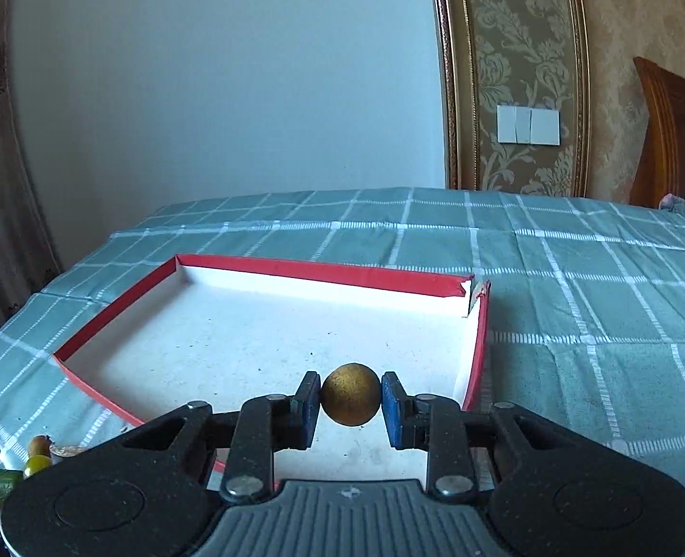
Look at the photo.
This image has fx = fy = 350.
Q: please estimate depth for the spot at (56, 195)
1: 125.9 centimeters 2: 54.6 centimeters 3: 191.2 centimeters 4: 82.9 centimeters
A: 4: 82.9 centimeters
Q: please estimate depth for the spot at (200, 141)
1: 41.1 centimeters 2: 80.0 centimeters
A: 2: 80.0 centimeters
Q: please estimate depth for the spot at (302, 62)
1: 49.0 centimeters 2: 70.8 centimeters
A: 2: 70.8 centimeters
Q: please estimate depth for the spot at (231, 212)
1: 31.1 centimeters 2: 60.4 centimeters
A: 2: 60.4 centimeters
Q: please estimate depth for the spot at (98, 129)
1: 194.6 centimeters 2: 76.0 centimeters 3: 121.6 centimeters
A: 2: 76.0 centimeters
